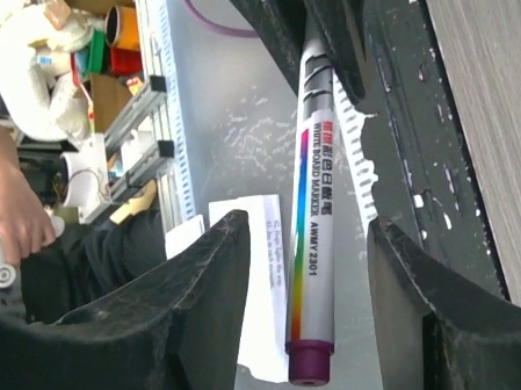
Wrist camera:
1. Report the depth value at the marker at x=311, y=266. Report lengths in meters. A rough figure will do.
0.12m
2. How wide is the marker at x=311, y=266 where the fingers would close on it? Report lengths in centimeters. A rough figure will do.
1cm
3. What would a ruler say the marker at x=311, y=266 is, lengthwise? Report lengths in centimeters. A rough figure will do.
10cm
